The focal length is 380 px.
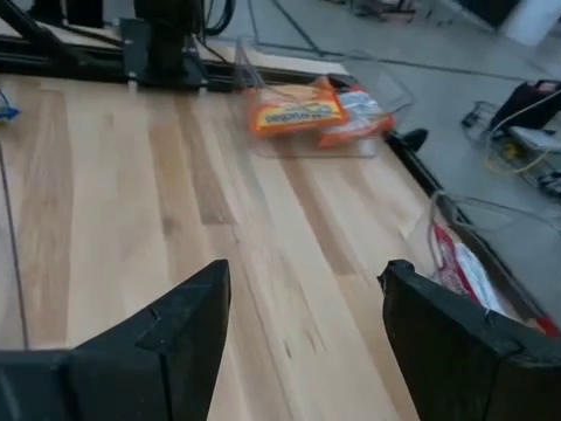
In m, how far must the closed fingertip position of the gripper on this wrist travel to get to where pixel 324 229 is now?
0.360

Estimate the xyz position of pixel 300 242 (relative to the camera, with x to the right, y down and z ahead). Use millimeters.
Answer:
(23, 37, 438)

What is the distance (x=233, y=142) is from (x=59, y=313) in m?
0.321

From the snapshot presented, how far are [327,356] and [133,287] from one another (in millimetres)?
189

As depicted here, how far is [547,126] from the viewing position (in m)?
3.118

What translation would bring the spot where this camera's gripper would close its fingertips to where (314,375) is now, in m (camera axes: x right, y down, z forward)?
(0.024, 0.125, 0.220)

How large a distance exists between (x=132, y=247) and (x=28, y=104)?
0.273 m

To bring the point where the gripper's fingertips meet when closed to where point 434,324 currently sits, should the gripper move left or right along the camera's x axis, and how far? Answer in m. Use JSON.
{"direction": "right", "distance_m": 0.024}

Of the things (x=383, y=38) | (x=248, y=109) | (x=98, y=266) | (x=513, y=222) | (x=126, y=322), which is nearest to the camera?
(x=126, y=322)

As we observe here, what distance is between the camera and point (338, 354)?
350 millimetres

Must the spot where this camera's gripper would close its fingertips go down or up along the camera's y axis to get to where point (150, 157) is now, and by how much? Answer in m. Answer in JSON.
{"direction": "up", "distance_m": 0.086}

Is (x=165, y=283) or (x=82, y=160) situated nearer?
(x=165, y=283)

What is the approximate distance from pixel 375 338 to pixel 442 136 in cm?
272.3

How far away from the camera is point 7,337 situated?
28.0cm

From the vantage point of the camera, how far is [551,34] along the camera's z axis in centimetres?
496.7

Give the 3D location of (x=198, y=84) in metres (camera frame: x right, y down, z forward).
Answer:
(-0.129, -0.197, 0.588)

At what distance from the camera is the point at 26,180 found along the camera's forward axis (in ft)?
1.280

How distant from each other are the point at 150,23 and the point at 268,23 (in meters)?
3.080

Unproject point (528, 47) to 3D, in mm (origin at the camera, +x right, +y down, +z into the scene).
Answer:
(3232, -2124, 5031)

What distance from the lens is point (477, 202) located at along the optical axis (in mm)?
2290

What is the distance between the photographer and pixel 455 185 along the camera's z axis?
235.4cm

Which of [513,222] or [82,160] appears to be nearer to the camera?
[82,160]

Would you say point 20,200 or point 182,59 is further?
point 182,59

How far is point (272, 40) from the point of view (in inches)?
119.89

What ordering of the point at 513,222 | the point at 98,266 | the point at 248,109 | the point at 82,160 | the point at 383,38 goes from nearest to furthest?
the point at 98,266 < the point at 82,160 < the point at 248,109 < the point at 513,222 < the point at 383,38

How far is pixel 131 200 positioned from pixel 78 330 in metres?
0.156

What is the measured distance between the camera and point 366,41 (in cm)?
372.5
